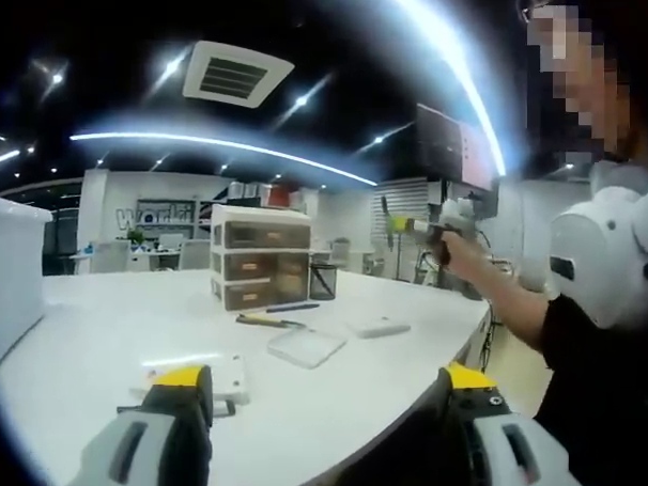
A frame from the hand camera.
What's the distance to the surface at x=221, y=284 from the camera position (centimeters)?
47.0 centimeters
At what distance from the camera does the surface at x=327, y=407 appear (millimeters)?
188 millimeters
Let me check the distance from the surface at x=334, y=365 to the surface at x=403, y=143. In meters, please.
3.897 meters
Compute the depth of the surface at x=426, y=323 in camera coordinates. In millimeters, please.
454 millimeters
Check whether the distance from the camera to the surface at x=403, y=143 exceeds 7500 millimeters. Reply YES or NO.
NO
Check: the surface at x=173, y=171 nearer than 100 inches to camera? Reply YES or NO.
NO
